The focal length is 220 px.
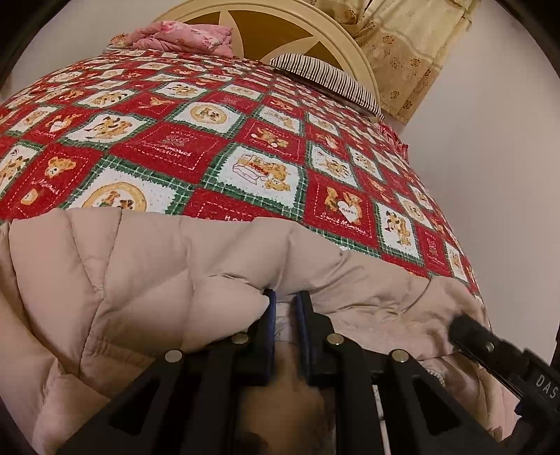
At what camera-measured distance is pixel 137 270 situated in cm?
7.6

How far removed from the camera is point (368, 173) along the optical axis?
345 mm

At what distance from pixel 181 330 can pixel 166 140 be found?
18.1 centimetres

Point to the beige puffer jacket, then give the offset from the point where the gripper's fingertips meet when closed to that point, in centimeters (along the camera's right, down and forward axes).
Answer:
(147, 265), offset (-5.8, -2.3, -5.0)

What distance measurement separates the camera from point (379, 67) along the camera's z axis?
3.160 feet

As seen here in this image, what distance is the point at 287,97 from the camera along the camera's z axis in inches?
18.88

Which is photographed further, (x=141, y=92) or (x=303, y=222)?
(x=141, y=92)

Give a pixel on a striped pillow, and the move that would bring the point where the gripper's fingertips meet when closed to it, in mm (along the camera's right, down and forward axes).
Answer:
(329, 82), offset (230, -799, 696)

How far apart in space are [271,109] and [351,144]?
0.621 feet

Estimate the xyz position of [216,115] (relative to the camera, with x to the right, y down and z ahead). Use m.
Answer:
(-0.087, -0.167, 0.247)

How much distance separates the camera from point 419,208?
14.86 inches

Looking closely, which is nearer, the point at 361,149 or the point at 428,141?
the point at 361,149

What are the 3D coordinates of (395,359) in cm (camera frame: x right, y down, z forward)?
(4.3, 4.6, 6.5)

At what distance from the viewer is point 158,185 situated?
0.451ft

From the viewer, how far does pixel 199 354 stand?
0.070 m

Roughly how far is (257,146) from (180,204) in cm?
13.3

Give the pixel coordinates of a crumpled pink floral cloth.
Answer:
[185,36]

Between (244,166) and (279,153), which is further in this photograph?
(279,153)

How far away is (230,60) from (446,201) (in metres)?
1.619

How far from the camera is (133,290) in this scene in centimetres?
7.2
